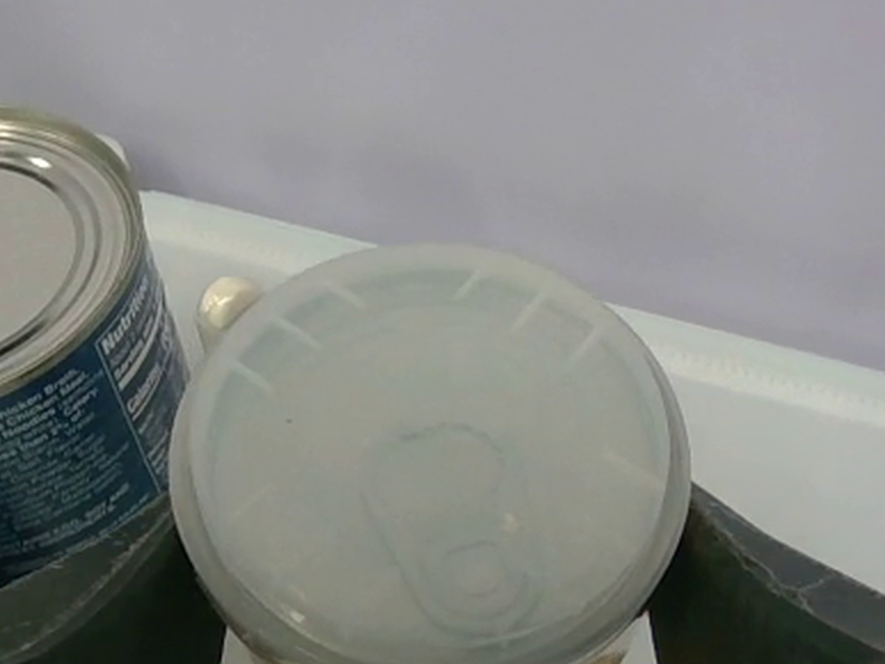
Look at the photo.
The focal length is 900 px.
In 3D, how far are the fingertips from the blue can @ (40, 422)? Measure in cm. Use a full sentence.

Right now, the blue can @ (40, 422) is 8.1 cm from the gripper tips.

